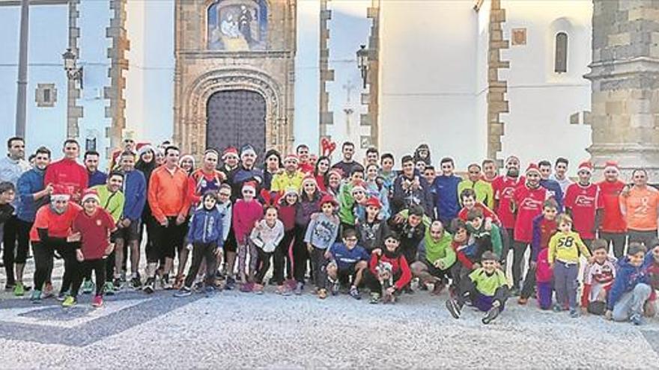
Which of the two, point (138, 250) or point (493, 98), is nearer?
point (138, 250)

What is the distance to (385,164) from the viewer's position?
26.2 feet

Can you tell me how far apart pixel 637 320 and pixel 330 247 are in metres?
2.86

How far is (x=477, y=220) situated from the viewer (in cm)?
695

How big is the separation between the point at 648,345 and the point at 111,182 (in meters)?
4.84

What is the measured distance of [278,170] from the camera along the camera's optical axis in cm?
815

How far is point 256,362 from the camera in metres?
4.80

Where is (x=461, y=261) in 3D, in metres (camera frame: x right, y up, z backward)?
(1.22, -0.71, -6.90)

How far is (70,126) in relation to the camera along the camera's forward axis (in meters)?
15.8

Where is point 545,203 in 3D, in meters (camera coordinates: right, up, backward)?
(2.04, -0.18, -7.06)

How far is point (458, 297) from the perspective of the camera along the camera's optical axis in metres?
6.73

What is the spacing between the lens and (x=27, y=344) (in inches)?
204

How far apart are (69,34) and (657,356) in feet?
45.2

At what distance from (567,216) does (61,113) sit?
12.0 meters

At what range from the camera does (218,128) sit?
16.6 meters

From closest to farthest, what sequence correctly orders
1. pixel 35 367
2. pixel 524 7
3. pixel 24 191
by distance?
pixel 35 367 → pixel 24 191 → pixel 524 7

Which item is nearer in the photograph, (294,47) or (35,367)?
(35,367)

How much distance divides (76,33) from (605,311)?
1268 centimetres

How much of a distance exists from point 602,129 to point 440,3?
23.8ft

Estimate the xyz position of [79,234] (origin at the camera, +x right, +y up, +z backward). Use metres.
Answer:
(-2.22, -0.44, -6.63)

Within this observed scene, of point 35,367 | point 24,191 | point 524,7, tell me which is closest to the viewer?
point 35,367

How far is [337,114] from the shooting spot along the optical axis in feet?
49.9

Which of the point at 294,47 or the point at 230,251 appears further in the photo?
the point at 294,47
